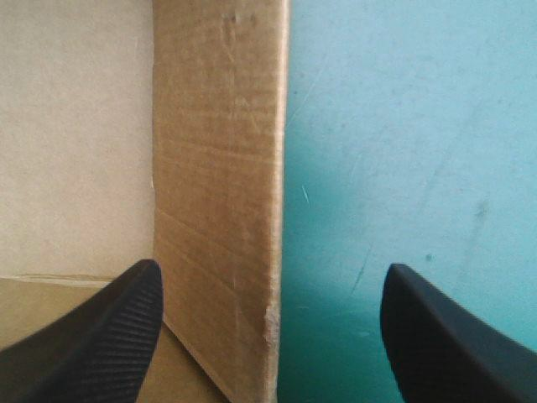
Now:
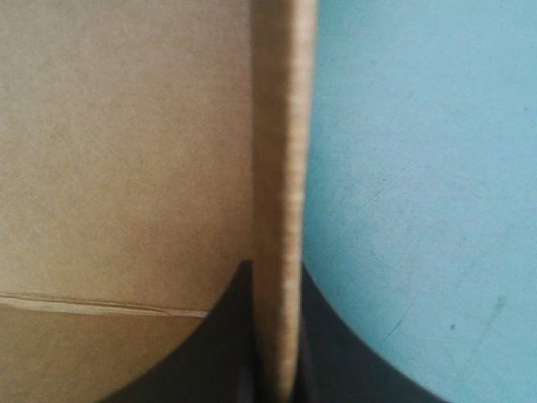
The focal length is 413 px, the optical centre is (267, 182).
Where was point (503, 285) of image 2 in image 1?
[480, 186]
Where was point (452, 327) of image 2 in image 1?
[428, 257]
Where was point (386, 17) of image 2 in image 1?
out of view
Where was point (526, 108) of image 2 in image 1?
out of view
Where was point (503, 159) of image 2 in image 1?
[450, 15]
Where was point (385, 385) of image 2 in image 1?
on the gripper
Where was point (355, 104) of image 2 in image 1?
out of view
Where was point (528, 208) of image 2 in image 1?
[495, 75]
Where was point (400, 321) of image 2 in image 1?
[363, 269]
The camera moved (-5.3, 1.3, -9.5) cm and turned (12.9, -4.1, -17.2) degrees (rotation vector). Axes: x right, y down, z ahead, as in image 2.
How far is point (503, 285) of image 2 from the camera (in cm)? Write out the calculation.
In image 1: (480, 186)
Lens distortion: small
Without the rotation = (480, 186) rotated by (-12.9, 4.1, 17.2) degrees = (503, 356)
Disparity in y = 356 − 285 = 71 px
Pixels from centre = 356 − 182 = 174 px
Depth = (focal length × move down − pixels from centre × move ahead) / disparity = (413 × 1.3 − 174 × (-9.5)) / 71 = (536.9 − (-1653)) / 71 = 2189.9 / 71 = 30.8 cm
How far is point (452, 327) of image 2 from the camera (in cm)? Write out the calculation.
In image 1: (428, 257)
Lens distortion: small
Without the rotation = (428, 257) rotated by (-12.9, 4.1, 17.2) degrees = (430, 418)
Disparity in y = 418 − 327 = 91 px
Pixels from centre = 418 − 182 = 236 px
Depth = (focal length × move down − pixels from centre × move ahead) / disparity = (413 × 1.3 − 236 × (-9.5)) / 91 = (536.9 − (-2242)) / 91 = 2778.9 / 91 = 30.5 cm
